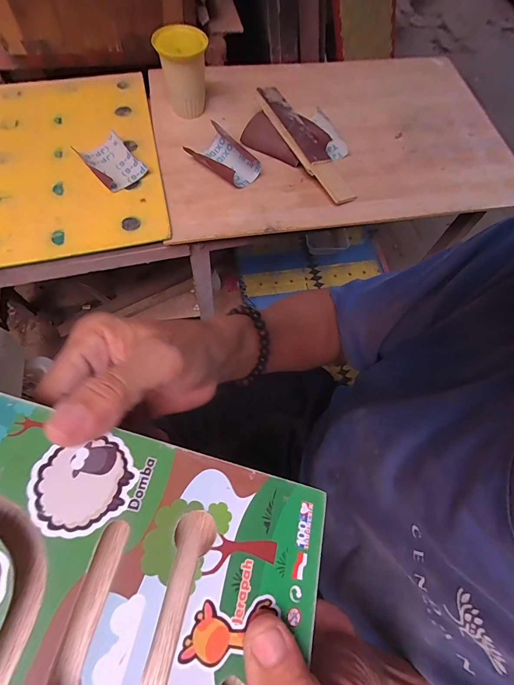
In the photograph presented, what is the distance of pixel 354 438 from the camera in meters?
0.338

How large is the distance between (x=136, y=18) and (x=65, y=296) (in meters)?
0.741

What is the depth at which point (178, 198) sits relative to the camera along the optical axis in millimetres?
498

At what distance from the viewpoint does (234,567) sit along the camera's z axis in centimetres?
16.0

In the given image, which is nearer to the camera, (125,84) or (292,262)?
(125,84)

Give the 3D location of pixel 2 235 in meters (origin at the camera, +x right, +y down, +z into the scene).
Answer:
(-0.349, -0.146, 0.455)

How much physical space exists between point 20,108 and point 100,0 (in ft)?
0.694

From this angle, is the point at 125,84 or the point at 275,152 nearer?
the point at 275,152

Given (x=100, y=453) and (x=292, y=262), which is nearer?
(x=100, y=453)

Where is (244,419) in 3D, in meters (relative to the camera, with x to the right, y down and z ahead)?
(-0.018, 0.112, 0.479)

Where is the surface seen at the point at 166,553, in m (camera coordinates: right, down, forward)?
(-0.041, 0.096, 0.150)

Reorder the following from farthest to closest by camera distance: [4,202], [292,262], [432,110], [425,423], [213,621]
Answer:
[292,262] → [432,110] → [4,202] → [425,423] → [213,621]

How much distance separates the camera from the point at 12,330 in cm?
103.3

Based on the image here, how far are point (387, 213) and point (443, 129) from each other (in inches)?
11.08

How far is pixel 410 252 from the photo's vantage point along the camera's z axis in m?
1.233

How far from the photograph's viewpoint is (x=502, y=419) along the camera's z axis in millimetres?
188

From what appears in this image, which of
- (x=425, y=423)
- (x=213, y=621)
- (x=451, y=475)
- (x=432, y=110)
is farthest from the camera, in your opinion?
(x=432, y=110)

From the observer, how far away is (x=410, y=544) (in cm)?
25.6

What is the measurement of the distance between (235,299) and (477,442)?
766 millimetres

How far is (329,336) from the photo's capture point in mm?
361

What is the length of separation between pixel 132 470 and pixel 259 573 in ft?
0.264

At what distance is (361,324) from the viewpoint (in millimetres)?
332

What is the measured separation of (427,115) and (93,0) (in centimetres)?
59.0
